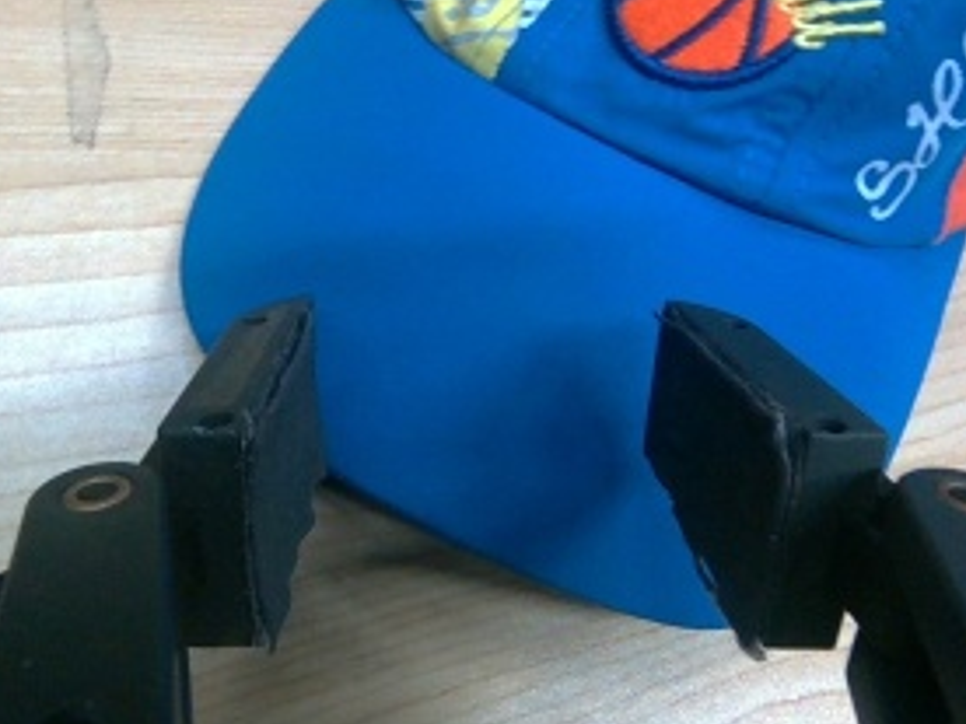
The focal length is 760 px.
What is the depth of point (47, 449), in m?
0.125
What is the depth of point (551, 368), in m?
0.123
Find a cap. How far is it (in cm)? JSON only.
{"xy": [593, 117], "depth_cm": 12.5}
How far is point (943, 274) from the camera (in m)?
0.152
